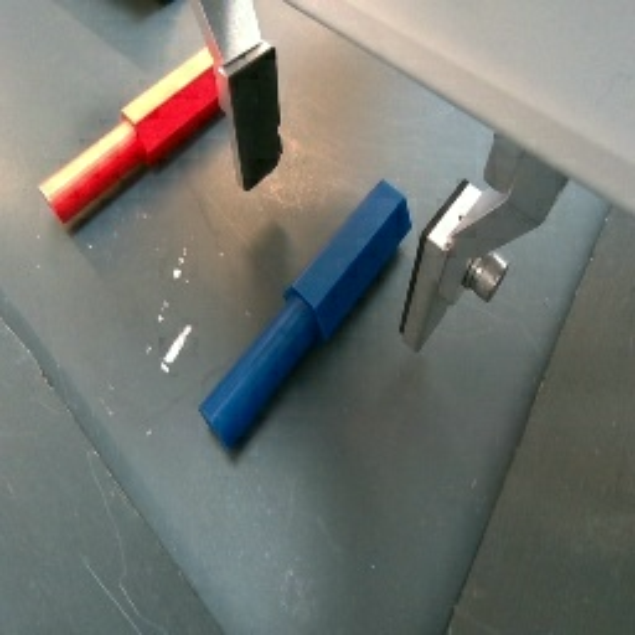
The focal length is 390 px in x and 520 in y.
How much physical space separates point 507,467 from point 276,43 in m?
0.215

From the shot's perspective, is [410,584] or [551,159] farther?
[410,584]

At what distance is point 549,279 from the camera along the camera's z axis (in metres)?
0.164

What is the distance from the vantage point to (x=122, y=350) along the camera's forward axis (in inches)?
6.01

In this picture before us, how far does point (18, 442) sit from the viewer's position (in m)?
0.117

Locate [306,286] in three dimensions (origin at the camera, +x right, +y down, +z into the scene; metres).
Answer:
(-0.001, -0.008, 0.140)

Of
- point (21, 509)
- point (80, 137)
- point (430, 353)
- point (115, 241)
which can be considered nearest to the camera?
point (21, 509)

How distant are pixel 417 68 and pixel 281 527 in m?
0.106

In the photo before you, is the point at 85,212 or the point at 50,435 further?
the point at 85,212

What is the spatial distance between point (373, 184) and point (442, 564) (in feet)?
0.414

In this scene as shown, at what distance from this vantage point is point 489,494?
0.129 metres

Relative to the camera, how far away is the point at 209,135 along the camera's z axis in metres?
0.203

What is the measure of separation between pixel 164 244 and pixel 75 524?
0.313ft

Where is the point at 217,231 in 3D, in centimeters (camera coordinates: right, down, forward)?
(-4.3, -2.9, 17.6)

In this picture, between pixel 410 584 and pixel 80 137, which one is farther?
pixel 80 137

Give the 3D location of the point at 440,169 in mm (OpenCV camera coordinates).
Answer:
(64, -55, 191)

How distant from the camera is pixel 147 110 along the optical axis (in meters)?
0.181

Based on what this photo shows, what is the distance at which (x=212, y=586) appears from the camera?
119 millimetres

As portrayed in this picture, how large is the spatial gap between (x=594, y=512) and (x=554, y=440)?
0.070 feet

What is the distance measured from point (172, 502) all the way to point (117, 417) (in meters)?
0.033

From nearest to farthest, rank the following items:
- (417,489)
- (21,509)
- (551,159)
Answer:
(551,159) < (21,509) < (417,489)

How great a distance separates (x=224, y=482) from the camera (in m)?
0.132

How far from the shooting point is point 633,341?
12.3 cm
